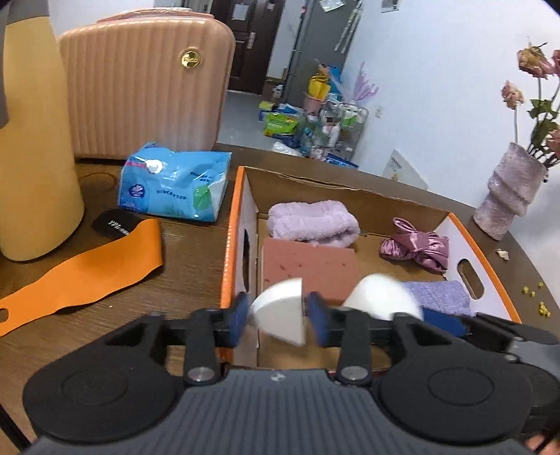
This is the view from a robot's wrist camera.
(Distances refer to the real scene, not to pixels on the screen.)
The spot at pixel (421, 238) and the spot at pixel (64, 303): distance?
15.7 in

Next, the distance between the spot at pixel (86, 115) and the spot at pixel (471, 268).
24.1 in

Estimate how far from the lens the spot at pixel (86, 115) is.
11.5 in

I'd like to know how much farther the spot at pixel (369, 214) is than the spot at pixel (236, 257) from where the camera is.
5.7 in

What distance separates the spot at pixel (64, 303) from the camera?
6.8 in

Camera-to-spot at pixel (448, 194) range?
37.4 in

distance from camera to the spot at pixel (471, 268)?
11.5 in

